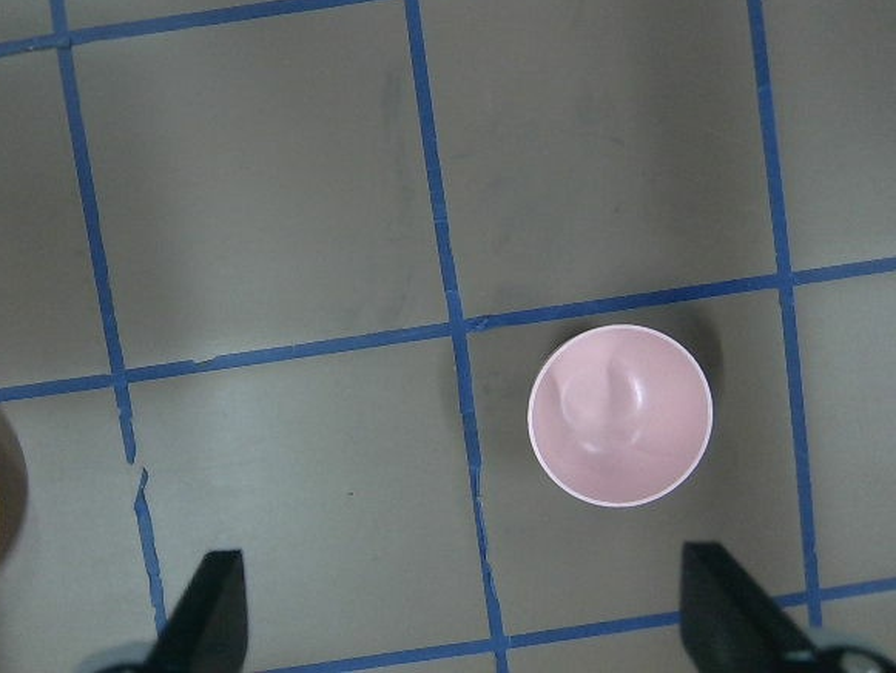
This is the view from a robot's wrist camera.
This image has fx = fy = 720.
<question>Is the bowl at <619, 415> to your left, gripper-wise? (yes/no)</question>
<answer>no</answer>
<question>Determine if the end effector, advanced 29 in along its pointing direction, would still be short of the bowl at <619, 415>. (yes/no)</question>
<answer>no</answer>
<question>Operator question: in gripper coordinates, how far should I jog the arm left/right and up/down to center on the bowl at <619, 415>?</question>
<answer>right: 5.4 in, down: 2.3 in</answer>
